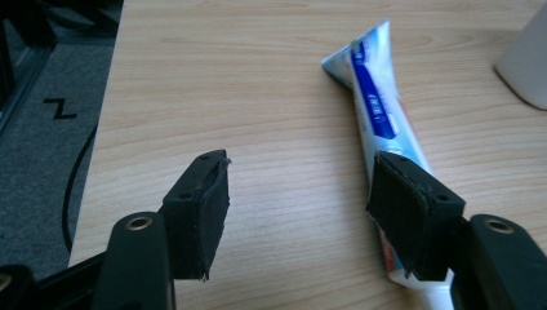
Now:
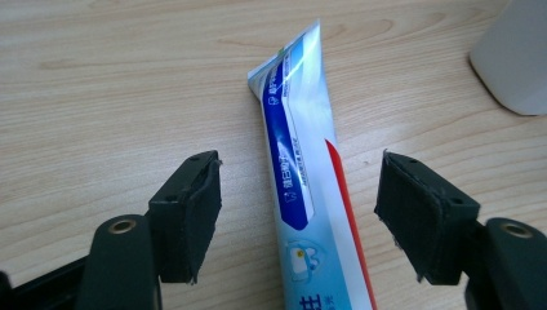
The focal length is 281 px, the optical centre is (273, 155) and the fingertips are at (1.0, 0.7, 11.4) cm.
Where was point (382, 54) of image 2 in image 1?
[425, 59]
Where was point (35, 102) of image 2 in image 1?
[160, 62]
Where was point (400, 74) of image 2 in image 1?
[441, 73]
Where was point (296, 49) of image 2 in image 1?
[371, 36]
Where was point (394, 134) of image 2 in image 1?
[439, 112]
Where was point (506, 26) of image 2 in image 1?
[525, 38]
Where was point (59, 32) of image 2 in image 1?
[175, 20]
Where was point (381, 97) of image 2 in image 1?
[426, 86]
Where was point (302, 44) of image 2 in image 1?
[376, 32]
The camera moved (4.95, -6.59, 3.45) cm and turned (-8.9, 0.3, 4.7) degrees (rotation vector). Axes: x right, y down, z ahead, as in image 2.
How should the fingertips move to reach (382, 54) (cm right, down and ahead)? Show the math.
Same point in image 1: (425, 59)
Lens distortion: small
With the camera's turn undone = (425, 59) rotated by (8.9, -0.3, -4.7) degrees = (423, -6)
Parallax in y = -6 - 54 = -60 px
Pixels from centre = -6 - 155 = -161 px
Depth = (focal length · move down - pixels from centre · move ahead) / parallax = (281 · (-6.59) - (-161) · 3.45) / (-60) = (-1851.79 - (-555.45)) / (-60) = -1296.34 / (-60) = 21.6 cm
Right of the camera = (x - centre x) · depth / focal length = (382 - 273) · 21.6 / 281 = 8.4 cm
Down from the camera = (y - centre y) · depth / focal length = (54 - 155) · 21.6 / 281 = -7.8 cm
Offset = (right, down, depth) - fingertips = (8.4, -7.8, 21.6) - (1.0, 0.7, 11.4) = (7.4, -8.5, 10.2) cm
Between the fingers? no
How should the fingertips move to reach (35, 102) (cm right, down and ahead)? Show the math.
Same point in image 1: (160, 62)
Lens distortion: small
With the camera's turn undone = (160, 62) rotated by (8.9, -0.3, -4.7) degrees = (141, 21)
Parallax in x = 141 - 35 = 106 px
Pixels from centre = 141 - 273 = -132 px
Depth = (focal length · move right - pixels from centre · move ahead) / parallax = (281 · 4.95 - (-132) · 3.45) / 106 = (1390.95 - (-455.4)) / 106 = 1846.35 / 106 = 17.4 cm
Right of the camera ≈ -14.9 cm
Down from the camera ≈ -3.3 cm
Offset = (right, down, depth) - fingertips = (-14.9, -3.3, 17.4) - (1.0, 0.7, 11.4) = (-15.9, -4.0, 6.0) cm
Between the fingers? no
